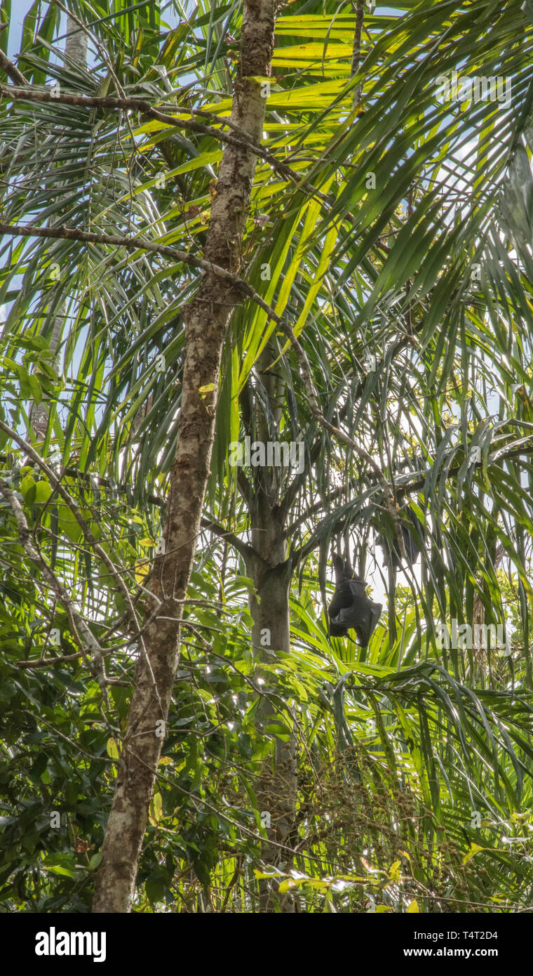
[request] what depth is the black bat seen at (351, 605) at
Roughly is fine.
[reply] about 126 in
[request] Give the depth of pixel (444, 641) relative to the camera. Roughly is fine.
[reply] about 111 in
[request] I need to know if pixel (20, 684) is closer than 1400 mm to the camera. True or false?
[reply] false
